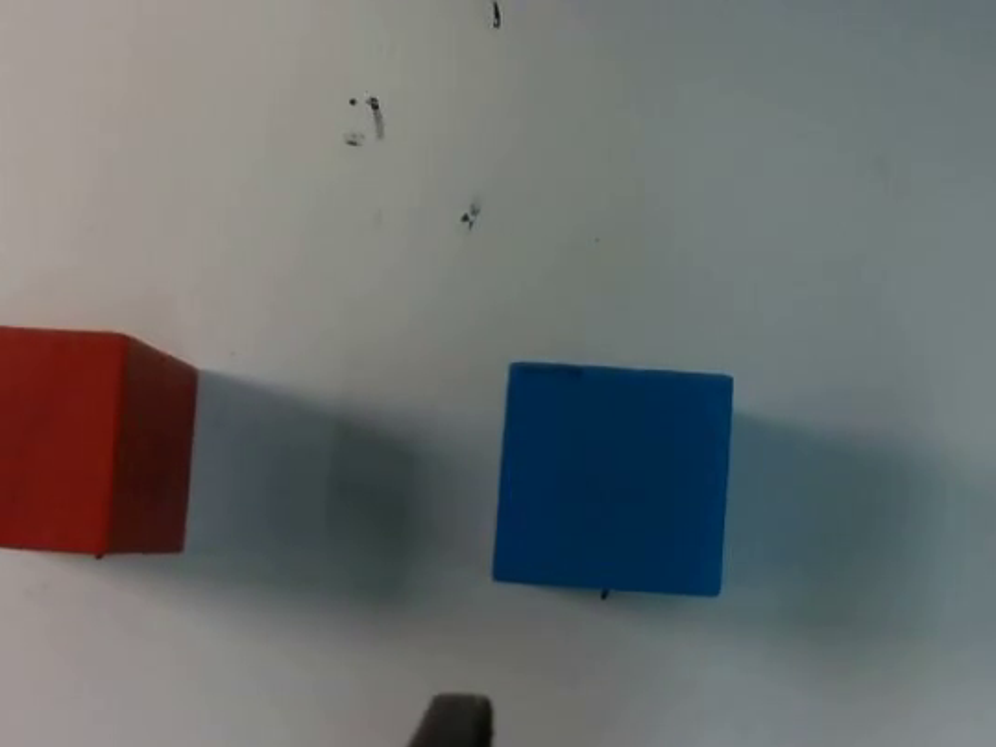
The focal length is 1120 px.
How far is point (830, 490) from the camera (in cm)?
29.6
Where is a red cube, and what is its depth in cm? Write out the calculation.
Position in the image: (56, 439)
Edges: (54, 551), (68, 330)
Size in the image = √((68 − 54)² + (551 − 330)²) = 221 px
True size ≈ 4.9 cm
Depth = focal length × true size / size in the image = 1120 × 4.9 / 221 = 24.8 cm
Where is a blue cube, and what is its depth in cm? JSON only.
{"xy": [614, 477], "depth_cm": 24.6}
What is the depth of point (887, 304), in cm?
29.9
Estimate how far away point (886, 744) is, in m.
0.29
